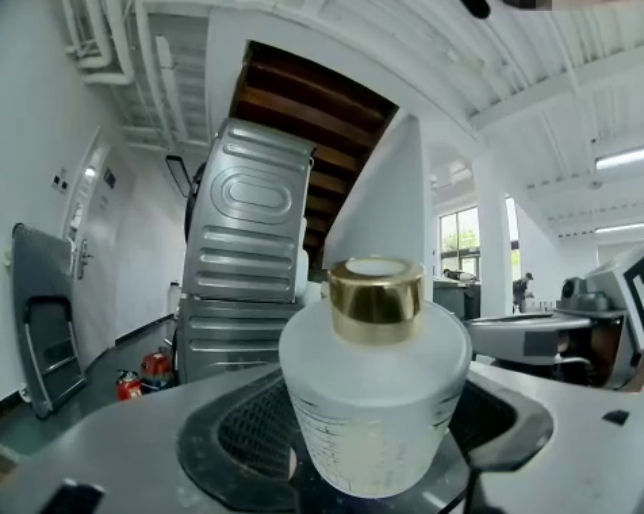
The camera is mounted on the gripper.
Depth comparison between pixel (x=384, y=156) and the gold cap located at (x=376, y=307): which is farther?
pixel (x=384, y=156)
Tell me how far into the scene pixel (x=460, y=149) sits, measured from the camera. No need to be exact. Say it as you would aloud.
one hundred fifty-five centimetres
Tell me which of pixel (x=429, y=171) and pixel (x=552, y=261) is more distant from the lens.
pixel (x=552, y=261)
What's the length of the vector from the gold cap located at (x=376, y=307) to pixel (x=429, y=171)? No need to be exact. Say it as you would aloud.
one hundred sixty-four centimetres
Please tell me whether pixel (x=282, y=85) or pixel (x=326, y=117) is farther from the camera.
pixel (x=326, y=117)
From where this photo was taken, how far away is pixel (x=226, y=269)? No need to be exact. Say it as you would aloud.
eighty-three centimetres
